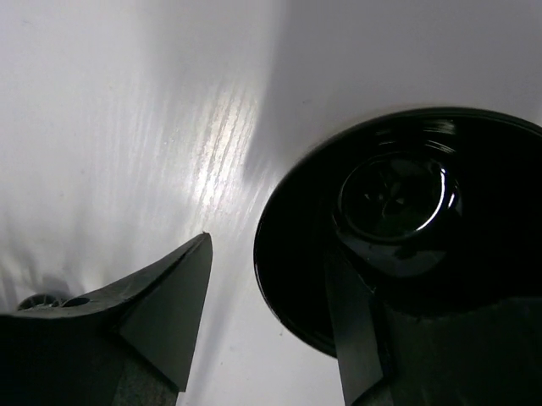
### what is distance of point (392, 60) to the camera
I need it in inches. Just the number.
5.3

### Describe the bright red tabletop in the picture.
The surface isn't red; it is a pale whitish-grey with a shiny streak of reflected light.

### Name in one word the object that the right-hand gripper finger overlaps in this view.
Bowl

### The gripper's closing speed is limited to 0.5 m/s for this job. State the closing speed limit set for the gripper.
0.5 m/s

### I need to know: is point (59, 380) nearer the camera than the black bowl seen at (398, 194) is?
yes

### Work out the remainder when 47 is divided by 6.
The remainder is 5

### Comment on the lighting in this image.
The light is uneven, with a bright glare on the pale surface and very dark areas near the bottom.

